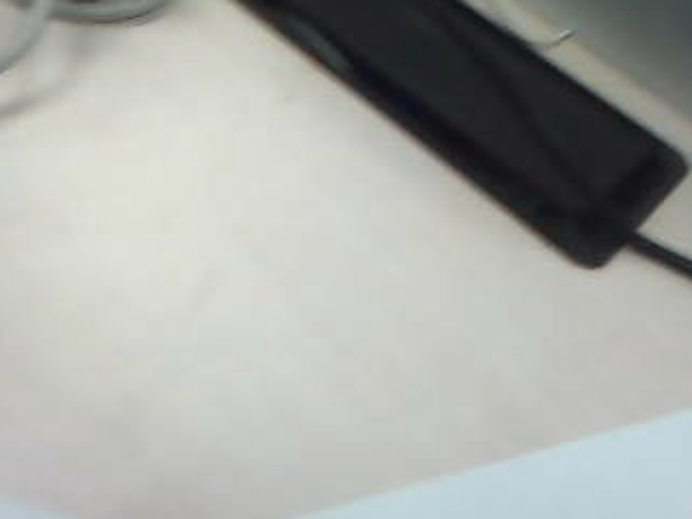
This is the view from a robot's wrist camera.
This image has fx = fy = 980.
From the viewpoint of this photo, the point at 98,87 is 359 mm away.
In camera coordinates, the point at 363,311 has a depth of 329 mm.
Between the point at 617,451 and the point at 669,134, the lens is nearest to the point at 617,451.
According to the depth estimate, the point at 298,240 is 340 mm from the camera.
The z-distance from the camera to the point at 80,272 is 301 mm.
